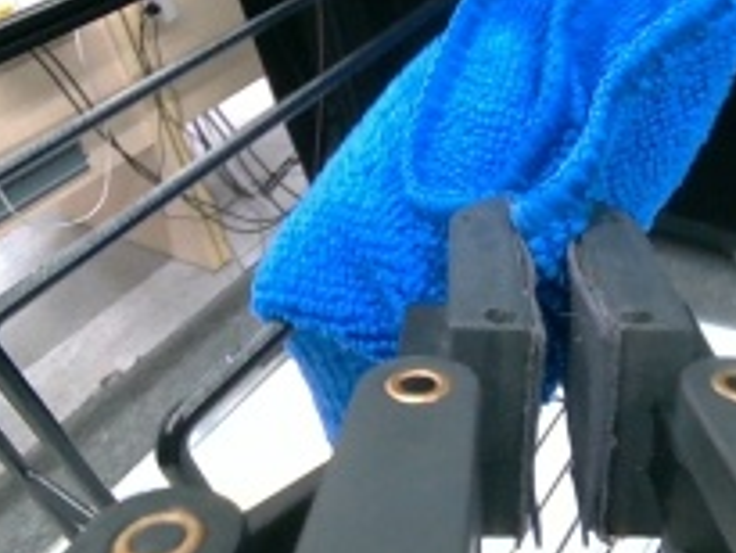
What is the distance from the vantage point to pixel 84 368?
157.3 cm

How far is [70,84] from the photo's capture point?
1.354 meters

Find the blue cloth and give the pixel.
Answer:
[558, 80]

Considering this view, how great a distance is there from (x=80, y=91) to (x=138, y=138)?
16.1 centimetres

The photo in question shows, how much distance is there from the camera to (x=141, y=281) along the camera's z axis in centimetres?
176.2

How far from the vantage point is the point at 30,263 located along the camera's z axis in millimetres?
1907

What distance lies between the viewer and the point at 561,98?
13.4 cm

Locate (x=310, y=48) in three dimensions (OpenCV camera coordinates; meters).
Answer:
(-0.096, -0.396, 1.345)

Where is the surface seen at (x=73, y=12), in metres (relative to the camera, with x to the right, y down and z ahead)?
(-0.363, -0.330, 0.994)

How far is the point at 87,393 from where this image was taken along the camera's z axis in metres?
1.514

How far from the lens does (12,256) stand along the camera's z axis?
1968mm

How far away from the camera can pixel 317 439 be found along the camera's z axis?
18.80 inches
